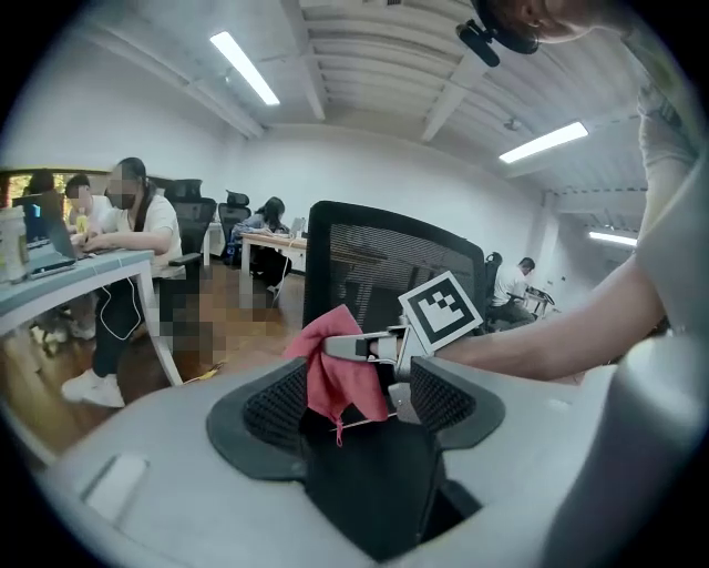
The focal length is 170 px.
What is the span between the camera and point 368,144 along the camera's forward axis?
2.136m

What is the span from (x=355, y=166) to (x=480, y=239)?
240.5cm

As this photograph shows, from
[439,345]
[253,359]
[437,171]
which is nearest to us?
[439,345]

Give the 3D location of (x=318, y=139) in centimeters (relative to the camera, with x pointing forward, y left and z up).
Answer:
(212.8, 60.4, 221.5)

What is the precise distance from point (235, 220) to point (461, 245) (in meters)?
2.023

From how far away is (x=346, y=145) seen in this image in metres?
2.155

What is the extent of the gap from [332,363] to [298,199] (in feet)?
9.073

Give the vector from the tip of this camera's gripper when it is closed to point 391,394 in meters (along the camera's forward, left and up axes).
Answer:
(0.055, -0.031, -0.076)

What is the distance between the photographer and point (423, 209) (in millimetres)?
2394

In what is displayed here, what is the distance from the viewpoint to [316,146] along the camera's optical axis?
2.167 metres

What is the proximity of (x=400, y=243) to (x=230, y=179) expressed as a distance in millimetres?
3489

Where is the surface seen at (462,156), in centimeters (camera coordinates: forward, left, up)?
(207.9, -171.1, 200.5)

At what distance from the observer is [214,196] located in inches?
92.58

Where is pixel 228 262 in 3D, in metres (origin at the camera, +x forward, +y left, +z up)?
(1.419, 1.274, 0.179)

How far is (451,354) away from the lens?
0.451 ft

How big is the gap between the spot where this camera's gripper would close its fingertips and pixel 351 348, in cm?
8.9

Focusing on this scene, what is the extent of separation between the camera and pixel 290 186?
7.745 ft

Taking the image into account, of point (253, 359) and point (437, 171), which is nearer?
point (253, 359)

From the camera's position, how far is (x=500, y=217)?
2.363 metres

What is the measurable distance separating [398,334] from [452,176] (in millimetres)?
3049

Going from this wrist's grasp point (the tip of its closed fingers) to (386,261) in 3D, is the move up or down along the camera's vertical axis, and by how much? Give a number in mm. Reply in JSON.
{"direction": "up", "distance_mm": 92}

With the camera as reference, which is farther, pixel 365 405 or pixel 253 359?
pixel 253 359

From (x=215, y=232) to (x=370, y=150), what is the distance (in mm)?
2880

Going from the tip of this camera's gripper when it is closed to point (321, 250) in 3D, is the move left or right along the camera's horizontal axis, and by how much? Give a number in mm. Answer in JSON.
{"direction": "left", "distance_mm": 66}

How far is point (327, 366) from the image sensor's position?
0.677 ft

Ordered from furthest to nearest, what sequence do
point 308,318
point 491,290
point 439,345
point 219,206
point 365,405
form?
point 491,290, point 219,206, point 308,318, point 365,405, point 439,345

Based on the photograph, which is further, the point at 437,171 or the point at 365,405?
the point at 437,171
